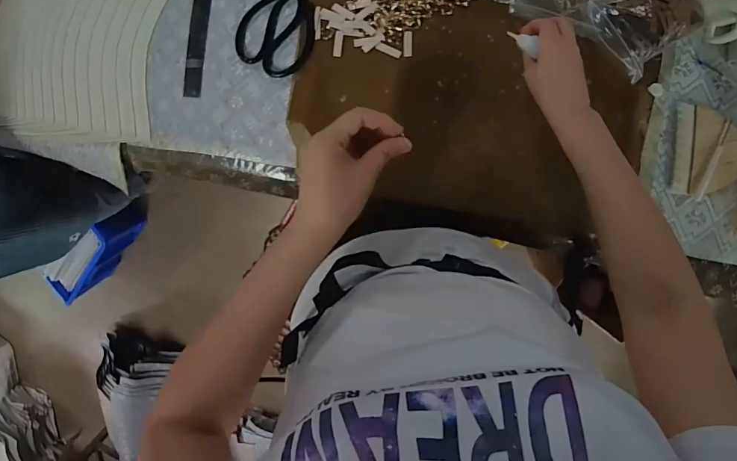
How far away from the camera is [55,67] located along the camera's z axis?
1.895 ft

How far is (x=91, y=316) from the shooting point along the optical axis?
1.712 metres

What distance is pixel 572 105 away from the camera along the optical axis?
0.431m

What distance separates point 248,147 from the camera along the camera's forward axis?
0.581m

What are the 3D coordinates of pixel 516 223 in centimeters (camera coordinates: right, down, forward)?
(19.0, -0.8, 57.1)

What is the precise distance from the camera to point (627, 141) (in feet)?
1.672

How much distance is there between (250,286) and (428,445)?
0.207 m

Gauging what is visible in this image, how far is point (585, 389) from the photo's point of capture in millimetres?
224

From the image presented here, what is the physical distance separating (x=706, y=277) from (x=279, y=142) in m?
0.644

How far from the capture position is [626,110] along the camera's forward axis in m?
0.498

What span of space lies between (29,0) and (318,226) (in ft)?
2.233

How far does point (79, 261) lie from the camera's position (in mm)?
1312

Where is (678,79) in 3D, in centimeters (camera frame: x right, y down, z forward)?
(40.5, -19.4, 47.9)

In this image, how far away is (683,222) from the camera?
528 millimetres

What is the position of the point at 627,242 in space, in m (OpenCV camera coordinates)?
(0.236, 0.013, 0.374)
